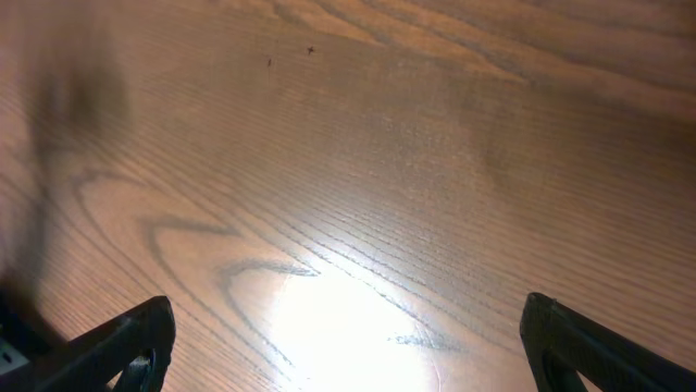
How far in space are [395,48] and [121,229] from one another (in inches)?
12.08

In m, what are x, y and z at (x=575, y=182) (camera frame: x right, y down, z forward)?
(0.145, -0.007, 0.220)

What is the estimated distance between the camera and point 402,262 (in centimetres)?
25.4

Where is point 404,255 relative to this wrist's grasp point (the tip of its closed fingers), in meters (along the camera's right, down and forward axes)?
(0.043, 0.009, 0.159)

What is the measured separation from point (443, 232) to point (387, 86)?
0.11 meters

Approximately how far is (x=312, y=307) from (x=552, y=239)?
0.579 ft

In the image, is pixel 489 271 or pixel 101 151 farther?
pixel 101 151

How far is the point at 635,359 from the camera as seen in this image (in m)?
0.06

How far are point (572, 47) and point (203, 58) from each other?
291mm

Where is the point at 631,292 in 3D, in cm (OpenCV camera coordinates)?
(17.1, 5.9, 20.8)

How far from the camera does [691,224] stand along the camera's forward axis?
20.0cm

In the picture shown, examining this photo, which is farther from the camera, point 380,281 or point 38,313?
point 38,313

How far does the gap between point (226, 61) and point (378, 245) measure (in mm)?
208

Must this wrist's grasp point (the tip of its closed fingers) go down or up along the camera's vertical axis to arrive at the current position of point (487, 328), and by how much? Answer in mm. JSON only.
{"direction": "down", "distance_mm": 54}

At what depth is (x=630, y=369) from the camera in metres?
0.06

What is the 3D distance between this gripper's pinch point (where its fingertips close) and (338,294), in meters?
0.18

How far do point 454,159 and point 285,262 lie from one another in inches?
5.99

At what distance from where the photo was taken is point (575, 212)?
0.22 metres

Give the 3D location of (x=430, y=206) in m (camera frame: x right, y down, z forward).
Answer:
(0.060, 0.009, 0.249)

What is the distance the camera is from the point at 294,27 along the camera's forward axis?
289 millimetres

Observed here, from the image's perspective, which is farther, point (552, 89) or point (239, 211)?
point (239, 211)

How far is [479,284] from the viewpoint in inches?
9.32

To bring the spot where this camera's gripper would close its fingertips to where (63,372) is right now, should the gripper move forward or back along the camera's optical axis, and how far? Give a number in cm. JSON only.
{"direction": "back", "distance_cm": 3.5}

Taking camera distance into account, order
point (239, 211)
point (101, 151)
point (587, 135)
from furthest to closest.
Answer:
point (101, 151) → point (239, 211) → point (587, 135)

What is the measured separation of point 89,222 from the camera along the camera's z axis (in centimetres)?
36.1

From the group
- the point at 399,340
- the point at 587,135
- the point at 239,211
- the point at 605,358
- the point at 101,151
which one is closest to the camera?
the point at 605,358

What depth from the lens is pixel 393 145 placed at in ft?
0.85
